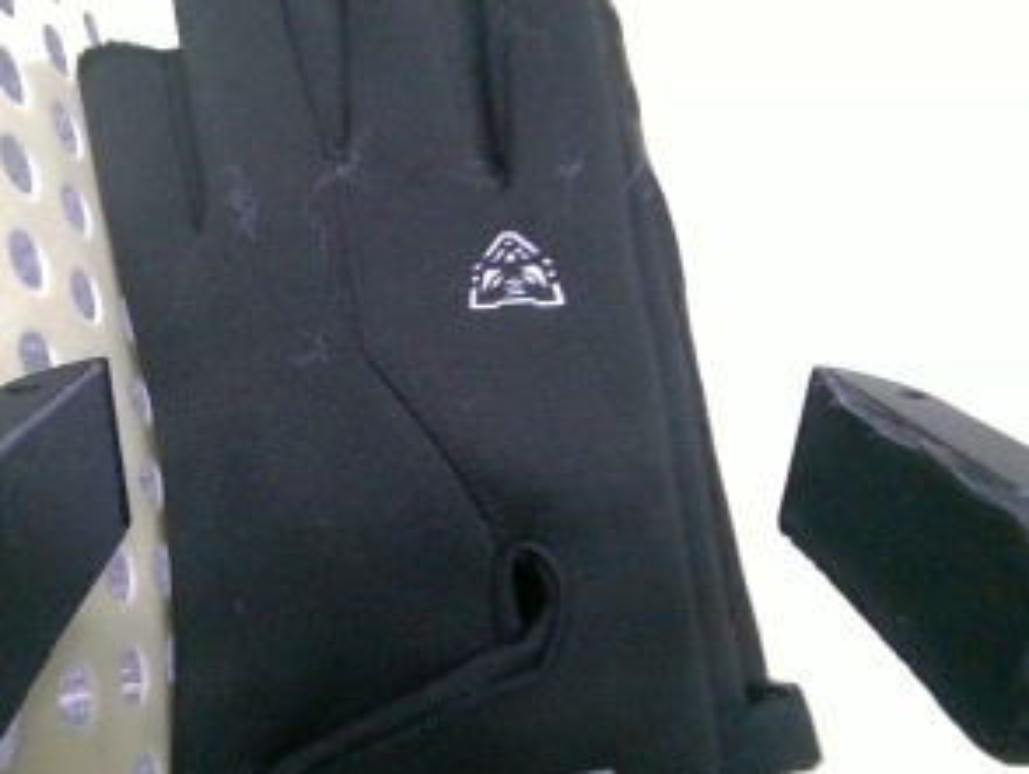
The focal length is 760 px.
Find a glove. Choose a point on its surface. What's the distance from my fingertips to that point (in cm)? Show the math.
Where the fingertips would meet: at (439, 384), depth ≈ 10.8 cm
Glove: at (470, 656), depth ≈ 10.9 cm
Forward = object depth - fingertip depth = 10.9 - 10.8 = 0.1 cm
Right of the fingertips ≈ 0.4 cm
Down from the fingertips ≈ 3.9 cm
Distance = sqrt(forward^2 + right^2 + down^2) = sqrt(0.1^2 + 0.4^2 + 3.9^2) = 3.9 cm
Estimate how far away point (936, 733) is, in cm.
12.8
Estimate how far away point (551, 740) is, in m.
0.105
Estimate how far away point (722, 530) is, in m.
0.124
